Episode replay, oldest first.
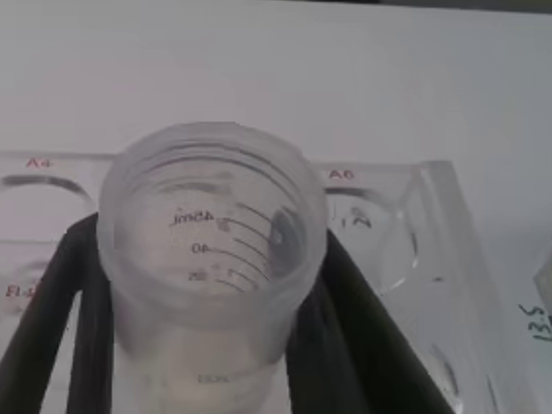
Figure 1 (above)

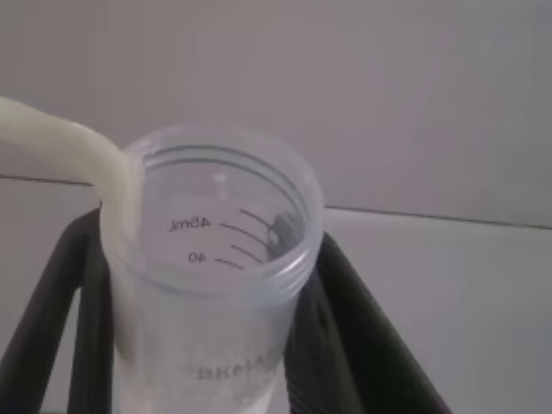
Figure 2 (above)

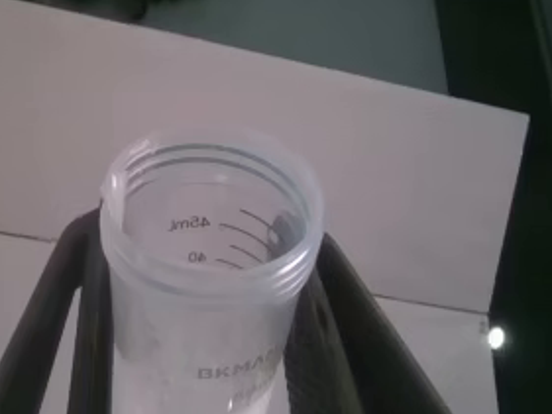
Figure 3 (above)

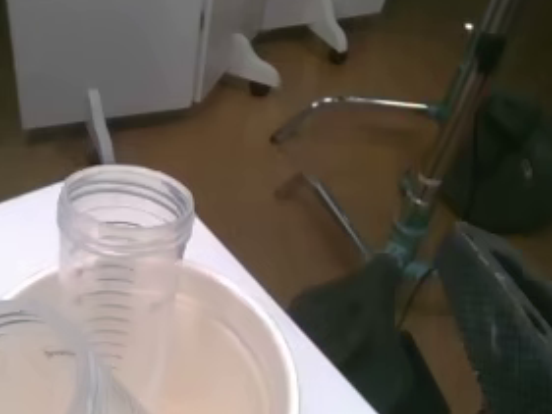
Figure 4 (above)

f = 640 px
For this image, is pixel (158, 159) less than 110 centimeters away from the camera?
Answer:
no
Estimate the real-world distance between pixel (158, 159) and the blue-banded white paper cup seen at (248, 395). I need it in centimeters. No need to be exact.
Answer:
129
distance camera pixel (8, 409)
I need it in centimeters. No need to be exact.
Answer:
12
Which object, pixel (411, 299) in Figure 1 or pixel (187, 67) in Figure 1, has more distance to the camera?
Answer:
pixel (187, 67) in Figure 1
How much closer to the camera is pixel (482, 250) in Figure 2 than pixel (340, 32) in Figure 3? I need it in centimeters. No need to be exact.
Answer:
339
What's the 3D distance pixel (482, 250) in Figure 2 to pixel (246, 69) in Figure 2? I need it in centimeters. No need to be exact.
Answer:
53
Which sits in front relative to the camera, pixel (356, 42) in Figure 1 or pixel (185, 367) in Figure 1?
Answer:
pixel (185, 367) in Figure 1
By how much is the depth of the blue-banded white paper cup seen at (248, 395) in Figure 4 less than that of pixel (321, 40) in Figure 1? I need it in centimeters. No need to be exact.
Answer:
15
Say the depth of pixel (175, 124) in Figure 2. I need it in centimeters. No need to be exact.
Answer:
110
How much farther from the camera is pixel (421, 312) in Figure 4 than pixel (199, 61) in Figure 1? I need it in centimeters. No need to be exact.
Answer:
93
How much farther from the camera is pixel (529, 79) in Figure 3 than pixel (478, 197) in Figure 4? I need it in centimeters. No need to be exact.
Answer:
291
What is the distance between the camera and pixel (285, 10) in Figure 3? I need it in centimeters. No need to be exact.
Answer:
447
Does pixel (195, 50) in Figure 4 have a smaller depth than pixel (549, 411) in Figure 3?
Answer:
yes
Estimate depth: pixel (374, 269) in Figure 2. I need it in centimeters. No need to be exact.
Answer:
116
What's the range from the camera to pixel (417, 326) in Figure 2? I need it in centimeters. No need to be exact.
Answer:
116
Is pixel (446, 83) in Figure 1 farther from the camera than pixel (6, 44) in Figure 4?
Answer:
no
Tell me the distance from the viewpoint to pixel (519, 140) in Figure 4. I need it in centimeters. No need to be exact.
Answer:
132
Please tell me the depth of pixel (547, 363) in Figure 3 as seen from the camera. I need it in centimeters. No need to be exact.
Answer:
369
